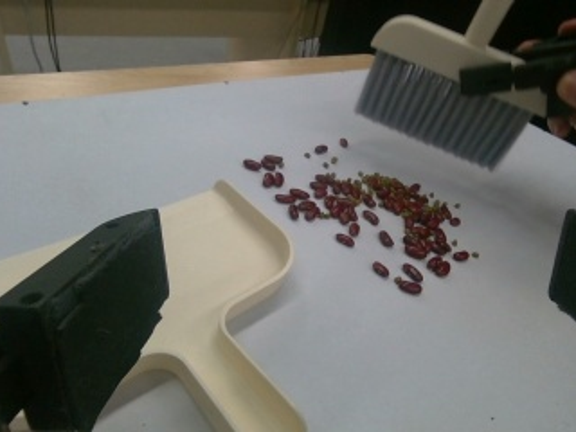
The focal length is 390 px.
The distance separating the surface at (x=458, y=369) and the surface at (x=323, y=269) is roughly 0.101 m.
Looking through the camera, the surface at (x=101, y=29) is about 1.399 m away.
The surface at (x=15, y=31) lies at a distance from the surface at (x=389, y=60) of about 1.401 m.
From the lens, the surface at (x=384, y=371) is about 0.210 m away.
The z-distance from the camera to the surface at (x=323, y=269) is 0.261 m.
